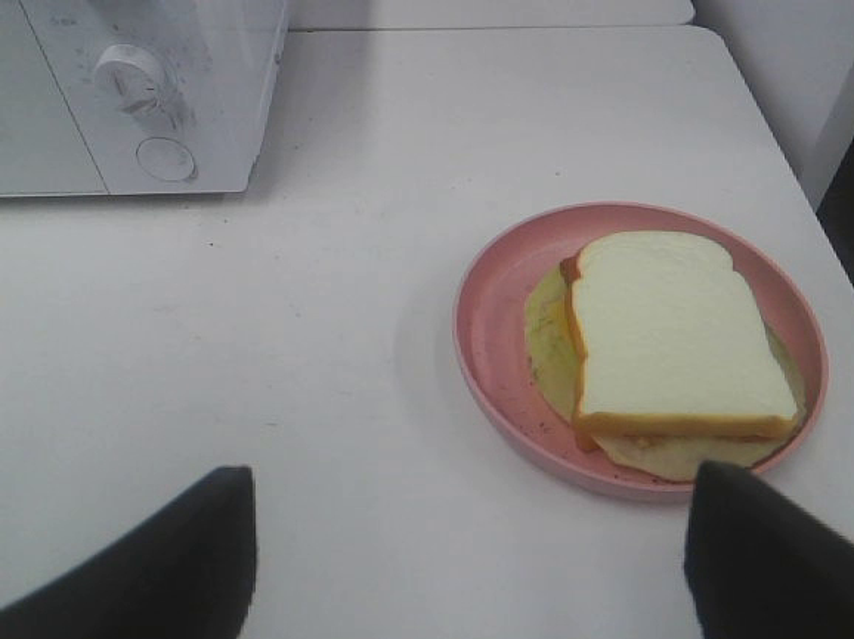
(1) Distance of the sandwich at (x=671, y=337) from the gripper fingertips? Measure in cm. Tell me briefly.
Solution: 28.2 cm from the fingertips.
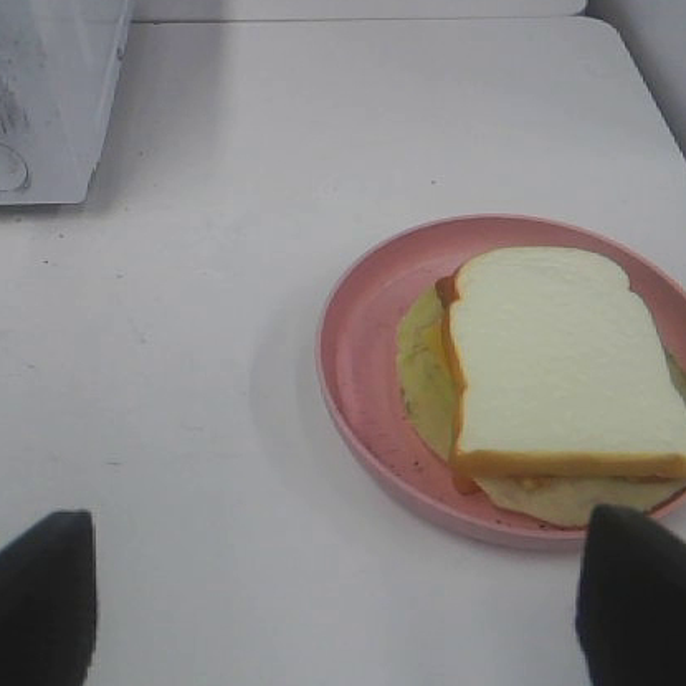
(2) Distance of the sandwich at (x=562, y=369) from the gripper fingertips? Measure in cm. Tell me briefly.
Solution: 28.1 cm from the fingertips.
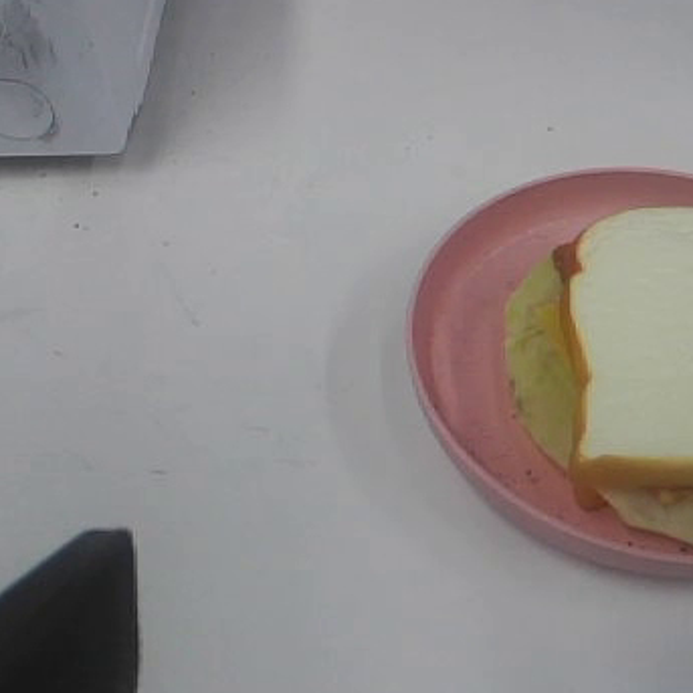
(3) Distance of the round pink plate at (x=465, y=326) from the gripper fingertips? Measure in cm. Tell me briefly.
Solution: 32.5 cm from the fingertips.
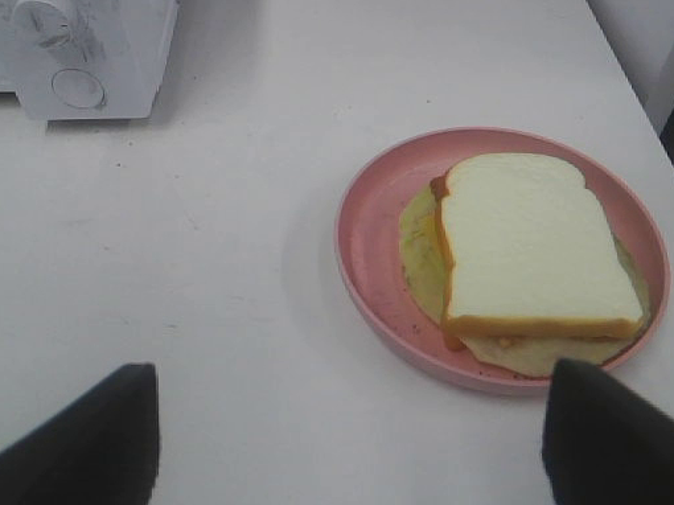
(4) Distance of the round pink plate at (x=373, y=242) from the gripper fingertips? Measure in cm. Tell me briefly.
Solution: 31.9 cm from the fingertips.
